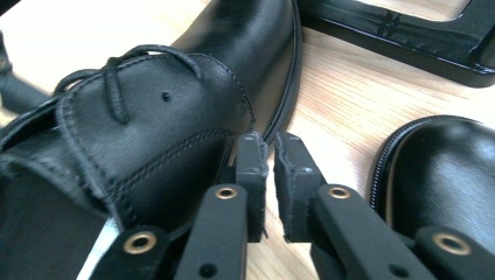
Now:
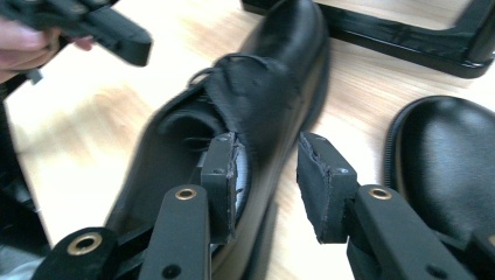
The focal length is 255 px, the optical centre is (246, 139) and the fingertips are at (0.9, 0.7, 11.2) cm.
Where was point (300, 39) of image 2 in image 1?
[258, 28]
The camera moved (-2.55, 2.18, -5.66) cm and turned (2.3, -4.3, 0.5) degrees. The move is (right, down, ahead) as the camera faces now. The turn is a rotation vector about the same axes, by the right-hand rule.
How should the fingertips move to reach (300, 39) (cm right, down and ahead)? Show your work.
Match in image 1: (258, 28)
Lens distortion: small
Without the rotation = (258, 28) rotated by (-2.3, 4.3, -0.5) degrees = (276, 39)
Disparity in x = 276 − 300 = -24 px
Pixels from centre = 276 − 246 = 30 px
Depth = (focal length × move right − pixels from centre × move ahead) / disparity = (255 × (-2.55) − 30 × (-5.66)) / (-24) = (-650.25 − (-169.8)) / (-24) = -480.45 / (-24) = 20.0 cm
Right of the camera ≈ 4.2 cm
Down from the camera ≈ -8.0 cm
From the fingertips = (right, down, depth) − fingertips = (4.2, -8.0, 20.0) − (0.9, 0.7, 11.2) = (3.3, -8.7, 8.8) cm
Between the fingers? no
